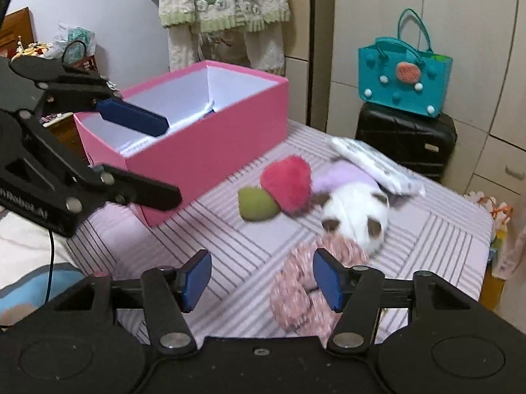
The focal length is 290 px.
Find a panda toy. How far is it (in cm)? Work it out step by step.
Position in the image: (356, 216)
Edges: (328, 198), (387, 228)
Apparent size = √((387 − 328)² + (228 − 198)²) = 66 px
True size ≈ 7.0 cm
Depth = focal length × true size ÷ apparent size = 290 × 7.0 ÷ 66 = 30.8 cm
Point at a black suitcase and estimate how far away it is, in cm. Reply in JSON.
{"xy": [403, 138], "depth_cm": 90.0}
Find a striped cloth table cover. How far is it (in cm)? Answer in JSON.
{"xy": [442, 244], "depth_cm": 32.0}
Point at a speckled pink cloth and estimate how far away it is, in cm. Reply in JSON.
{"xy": [301, 295], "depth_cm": 24.5}
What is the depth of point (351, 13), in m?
0.959
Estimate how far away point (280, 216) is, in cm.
36.9
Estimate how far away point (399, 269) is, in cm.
29.8
